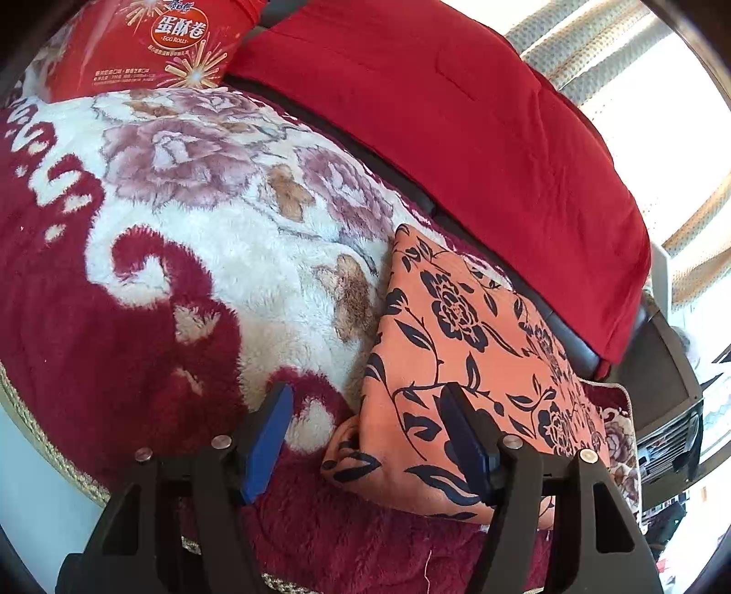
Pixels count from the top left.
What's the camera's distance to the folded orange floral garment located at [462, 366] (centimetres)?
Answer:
18.0cm
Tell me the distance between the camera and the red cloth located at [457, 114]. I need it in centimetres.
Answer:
38.8cm
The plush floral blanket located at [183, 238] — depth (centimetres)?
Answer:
11.3cm
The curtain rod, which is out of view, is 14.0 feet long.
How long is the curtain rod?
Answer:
14.0 feet
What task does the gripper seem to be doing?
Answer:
It seems to be folding or handling a piece of cloth on the seat.
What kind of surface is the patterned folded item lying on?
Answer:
A plush floral cover on a seat
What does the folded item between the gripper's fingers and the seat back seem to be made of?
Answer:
It seems to be made of soft, thin fabric.
